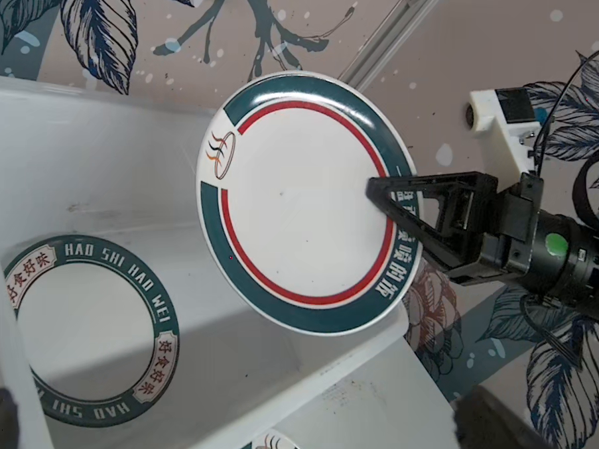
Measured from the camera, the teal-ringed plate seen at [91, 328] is 42.2 centimeters away.
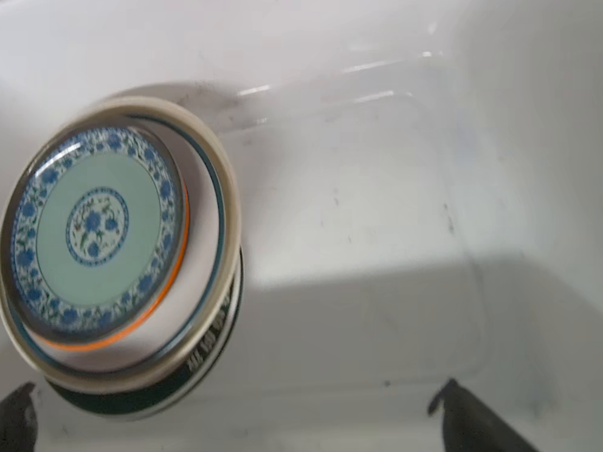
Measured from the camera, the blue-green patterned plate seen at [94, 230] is 28.3 centimeters away.
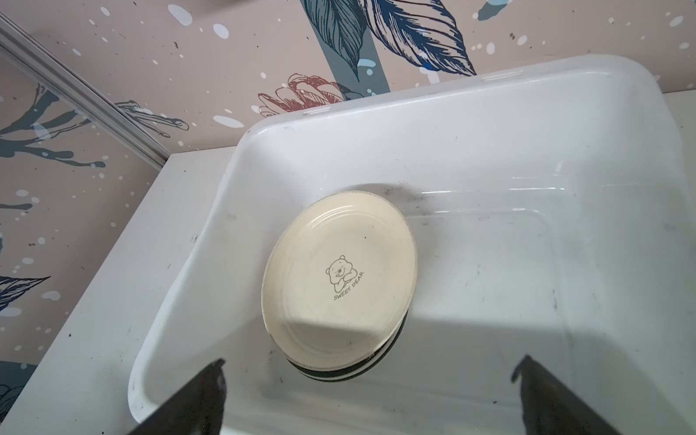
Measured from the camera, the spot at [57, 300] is 65.2 centimeters away.
